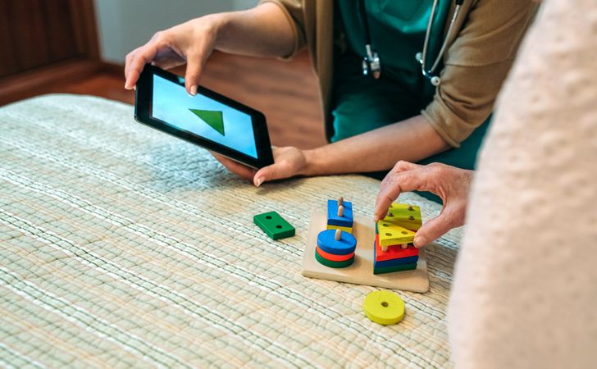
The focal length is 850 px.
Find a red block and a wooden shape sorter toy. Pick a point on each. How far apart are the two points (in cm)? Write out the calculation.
Red block: at (394, 252), depth ≈ 97.7 cm
Wooden shape sorter toy: at (362, 259), depth ≈ 100.2 cm
Gap in the image plane ≈ 3.6 cm
Depth gap = 100.2 - 97.7 = 2.5 cm
Distance = √(gap in the image plane² + depth gap²) = √(3.6² + 2.5²) = 4.4 cm
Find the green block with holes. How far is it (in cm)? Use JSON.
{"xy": [274, 225], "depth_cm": 105.0}
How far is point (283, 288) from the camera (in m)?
0.944
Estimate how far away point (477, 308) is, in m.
0.688
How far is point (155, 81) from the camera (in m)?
1.149
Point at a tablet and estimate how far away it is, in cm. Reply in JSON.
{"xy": [202, 118], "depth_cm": 116.8}
